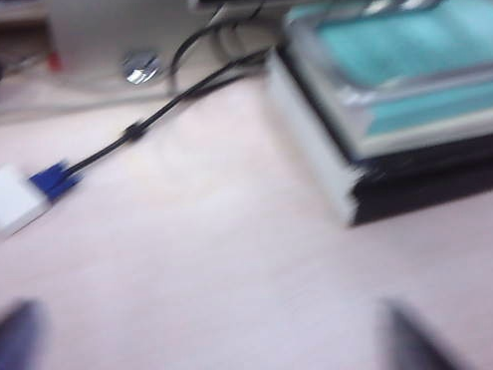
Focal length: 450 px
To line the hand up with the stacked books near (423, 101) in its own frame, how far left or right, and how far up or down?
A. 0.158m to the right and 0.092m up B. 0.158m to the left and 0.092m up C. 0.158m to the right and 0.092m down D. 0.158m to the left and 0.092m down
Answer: C. 0.158m to the right and 0.092m down
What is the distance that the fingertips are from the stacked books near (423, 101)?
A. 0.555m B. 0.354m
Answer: B. 0.354m
